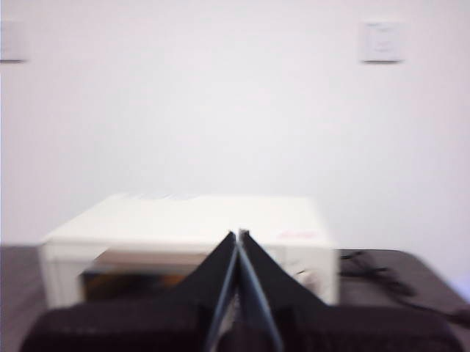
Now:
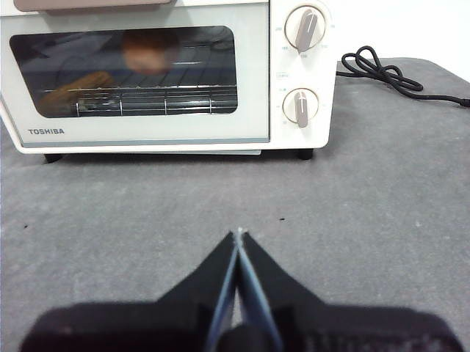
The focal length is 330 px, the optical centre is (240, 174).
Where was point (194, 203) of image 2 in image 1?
out of view
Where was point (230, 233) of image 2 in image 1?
on the gripper
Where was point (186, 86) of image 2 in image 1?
hidden
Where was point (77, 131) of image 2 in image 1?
hidden
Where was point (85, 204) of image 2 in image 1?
out of view
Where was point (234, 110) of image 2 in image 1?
hidden
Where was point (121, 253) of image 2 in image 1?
out of view
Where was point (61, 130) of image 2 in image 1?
hidden
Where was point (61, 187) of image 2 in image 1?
out of view
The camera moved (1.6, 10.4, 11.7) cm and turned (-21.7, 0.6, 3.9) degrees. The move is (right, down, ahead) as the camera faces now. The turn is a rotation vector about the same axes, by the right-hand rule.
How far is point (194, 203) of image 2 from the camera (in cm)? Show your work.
Same point in image 1: out of view, so can't triangulate
Depth ~ 33.9 cm
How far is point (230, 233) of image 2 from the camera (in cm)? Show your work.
Same point in image 1: it moves with the camera, so can't triangulate
Depth ~ 12.7 cm
